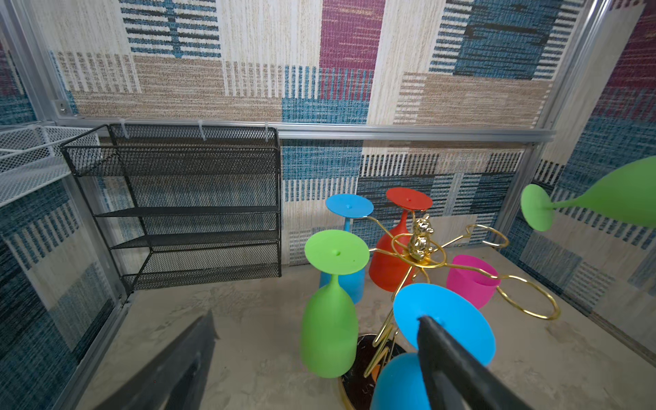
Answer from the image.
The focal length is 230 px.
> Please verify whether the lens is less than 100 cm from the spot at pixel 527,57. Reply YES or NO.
YES
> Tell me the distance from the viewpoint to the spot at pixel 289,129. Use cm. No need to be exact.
Its depth is about 51 cm.
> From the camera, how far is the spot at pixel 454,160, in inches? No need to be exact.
The depth is 27 in.
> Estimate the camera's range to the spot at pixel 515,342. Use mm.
Approximately 512 mm.
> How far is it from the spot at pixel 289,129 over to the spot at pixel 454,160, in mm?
Just about 518 mm.
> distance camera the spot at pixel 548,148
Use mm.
Around 688 mm.
